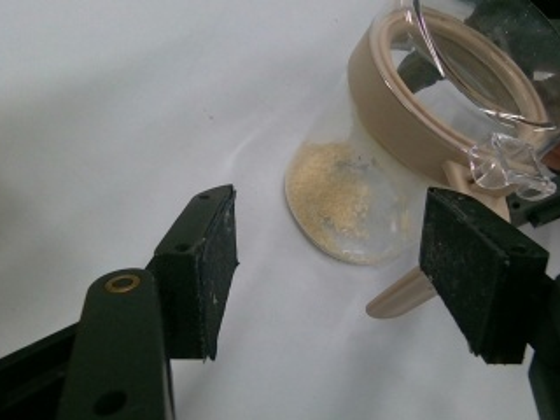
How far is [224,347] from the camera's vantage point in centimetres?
15.5

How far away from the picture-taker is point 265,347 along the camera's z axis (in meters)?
0.160

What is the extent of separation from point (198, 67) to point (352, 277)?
150 millimetres

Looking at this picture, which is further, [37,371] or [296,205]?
[296,205]

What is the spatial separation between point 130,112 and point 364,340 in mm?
161

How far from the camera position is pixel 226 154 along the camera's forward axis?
0.202 m

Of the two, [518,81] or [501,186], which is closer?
[501,186]

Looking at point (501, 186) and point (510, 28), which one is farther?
point (510, 28)

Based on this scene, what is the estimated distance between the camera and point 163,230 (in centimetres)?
17.1

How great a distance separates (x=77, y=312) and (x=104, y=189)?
0.179 ft

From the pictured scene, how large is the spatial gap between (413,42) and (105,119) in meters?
0.145

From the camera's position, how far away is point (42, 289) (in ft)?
0.473

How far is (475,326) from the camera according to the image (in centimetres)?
7.7

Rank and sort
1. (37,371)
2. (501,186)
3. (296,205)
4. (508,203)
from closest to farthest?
(37,371) < (501,186) < (508,203) < (296,205)

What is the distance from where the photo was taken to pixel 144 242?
16.5 centimetres

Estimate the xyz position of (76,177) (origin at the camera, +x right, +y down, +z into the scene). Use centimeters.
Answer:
(-9.0, -1.4, 16.9)

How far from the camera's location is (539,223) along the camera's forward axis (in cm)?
15.8

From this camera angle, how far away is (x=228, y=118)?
215 mm

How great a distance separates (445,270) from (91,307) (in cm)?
7.6

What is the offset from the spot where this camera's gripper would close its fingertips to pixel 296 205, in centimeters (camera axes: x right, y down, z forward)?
(-0.5, -0.4, 8.7)

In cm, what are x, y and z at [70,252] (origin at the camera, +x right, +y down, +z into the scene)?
(-8.3, 1.7, 15.4)

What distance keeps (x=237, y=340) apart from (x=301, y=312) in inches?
1.28

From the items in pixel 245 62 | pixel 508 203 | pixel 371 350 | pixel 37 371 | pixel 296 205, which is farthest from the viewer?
pixel 245 62

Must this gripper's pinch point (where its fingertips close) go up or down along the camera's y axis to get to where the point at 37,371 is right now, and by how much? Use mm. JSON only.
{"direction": "down", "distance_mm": 25}

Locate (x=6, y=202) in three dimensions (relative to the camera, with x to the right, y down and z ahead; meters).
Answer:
(-0.110, -0.003, 0.155)

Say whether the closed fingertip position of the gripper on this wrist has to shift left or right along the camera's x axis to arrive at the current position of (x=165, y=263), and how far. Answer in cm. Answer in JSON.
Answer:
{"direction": "left", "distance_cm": 3.5}

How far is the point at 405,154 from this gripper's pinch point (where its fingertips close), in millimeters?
41
